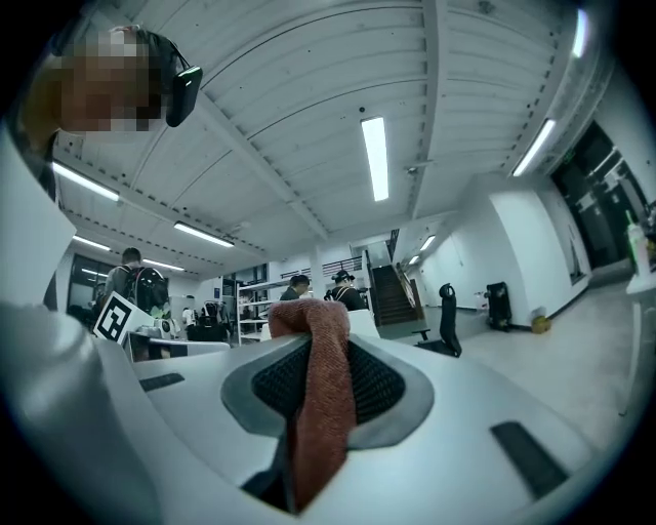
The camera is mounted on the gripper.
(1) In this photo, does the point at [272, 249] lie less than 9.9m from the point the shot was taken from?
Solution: Yes.
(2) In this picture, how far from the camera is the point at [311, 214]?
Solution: Roughly 2.89m.
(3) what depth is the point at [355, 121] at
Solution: Roughly 1.35m.
